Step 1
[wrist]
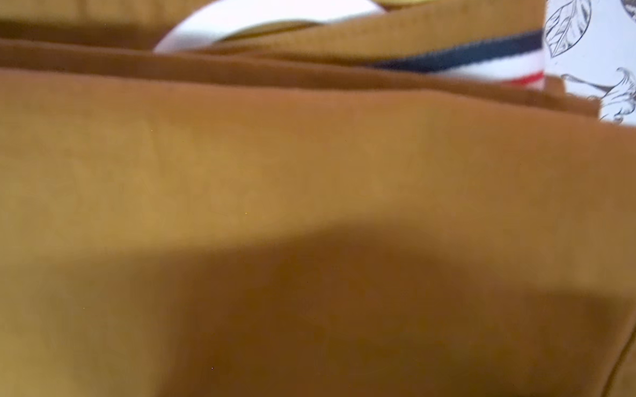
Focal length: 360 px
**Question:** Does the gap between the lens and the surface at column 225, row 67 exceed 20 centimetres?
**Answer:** No.

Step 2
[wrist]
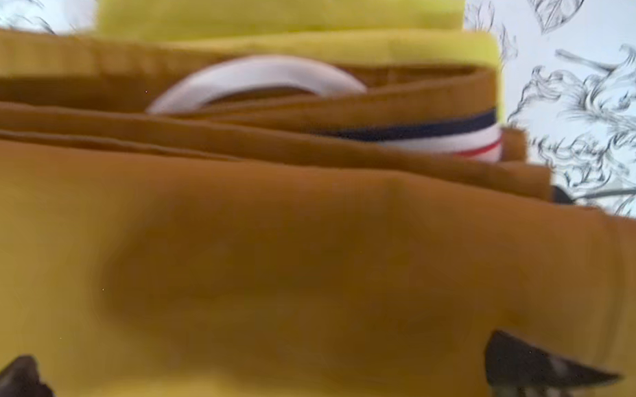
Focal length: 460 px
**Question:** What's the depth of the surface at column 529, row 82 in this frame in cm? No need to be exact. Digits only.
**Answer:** 33

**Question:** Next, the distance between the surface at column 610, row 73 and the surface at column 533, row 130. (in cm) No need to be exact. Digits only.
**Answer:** 7

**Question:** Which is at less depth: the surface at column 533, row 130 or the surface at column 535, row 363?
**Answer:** surface at column 535, row 363

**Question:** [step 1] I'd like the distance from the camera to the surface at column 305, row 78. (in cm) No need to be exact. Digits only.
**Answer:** 10

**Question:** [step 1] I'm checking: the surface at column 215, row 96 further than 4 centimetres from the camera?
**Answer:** Yes.

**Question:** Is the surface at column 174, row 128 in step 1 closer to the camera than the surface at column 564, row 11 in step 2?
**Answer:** Yes.

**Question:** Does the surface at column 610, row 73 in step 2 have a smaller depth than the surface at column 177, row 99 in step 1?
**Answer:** No.

